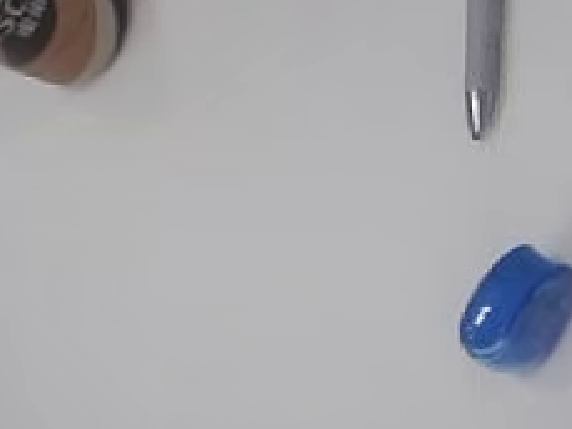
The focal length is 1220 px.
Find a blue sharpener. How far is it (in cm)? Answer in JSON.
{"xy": [520, 310], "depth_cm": 38.3}
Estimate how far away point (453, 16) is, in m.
0.444
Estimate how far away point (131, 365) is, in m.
0.517
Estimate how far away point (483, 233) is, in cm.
43.1
